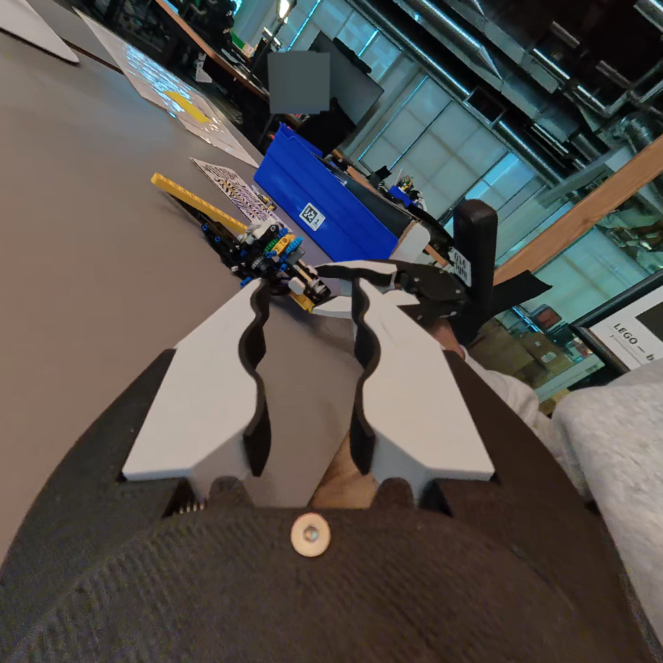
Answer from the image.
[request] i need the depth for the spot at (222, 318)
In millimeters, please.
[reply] 104 millimeters
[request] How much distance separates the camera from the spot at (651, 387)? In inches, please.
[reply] 10.8 inches
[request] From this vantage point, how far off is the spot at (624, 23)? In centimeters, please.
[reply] 286.6 centimeters
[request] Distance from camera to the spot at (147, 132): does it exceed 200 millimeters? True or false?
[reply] true
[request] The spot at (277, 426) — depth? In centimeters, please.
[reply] 21.5 centimeters
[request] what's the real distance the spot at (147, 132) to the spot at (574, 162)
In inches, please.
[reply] 240.7 inches
